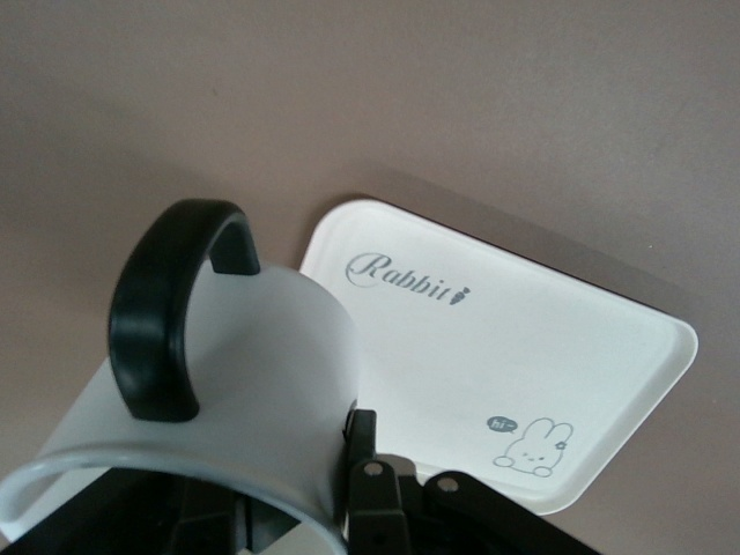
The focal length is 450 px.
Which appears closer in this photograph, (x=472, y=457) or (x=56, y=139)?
(x=56, y=139)

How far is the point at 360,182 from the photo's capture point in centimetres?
27.9

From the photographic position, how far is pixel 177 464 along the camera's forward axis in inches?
3.78

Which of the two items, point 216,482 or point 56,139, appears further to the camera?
point 56,139

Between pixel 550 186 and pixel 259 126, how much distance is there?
0.185 m

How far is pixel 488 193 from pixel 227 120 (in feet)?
0.542

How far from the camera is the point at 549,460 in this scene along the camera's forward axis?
0.394 meters

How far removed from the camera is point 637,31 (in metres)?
0.251

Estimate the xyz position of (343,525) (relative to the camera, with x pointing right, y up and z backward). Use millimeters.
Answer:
(-7, -59, -109)

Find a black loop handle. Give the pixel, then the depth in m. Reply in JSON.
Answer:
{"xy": [153, 330], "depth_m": 0.089}

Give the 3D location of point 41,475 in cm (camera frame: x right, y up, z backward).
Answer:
(-7.6, -4.4, -10.2)

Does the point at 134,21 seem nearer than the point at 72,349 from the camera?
Yes

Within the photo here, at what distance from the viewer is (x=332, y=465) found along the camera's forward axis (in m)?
0.121

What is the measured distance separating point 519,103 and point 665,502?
410 mm

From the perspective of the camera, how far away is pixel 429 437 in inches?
14.62

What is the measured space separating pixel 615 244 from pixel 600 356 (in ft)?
0.305

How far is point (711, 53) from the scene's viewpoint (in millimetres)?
258

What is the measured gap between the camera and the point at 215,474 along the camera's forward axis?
98 millimetres
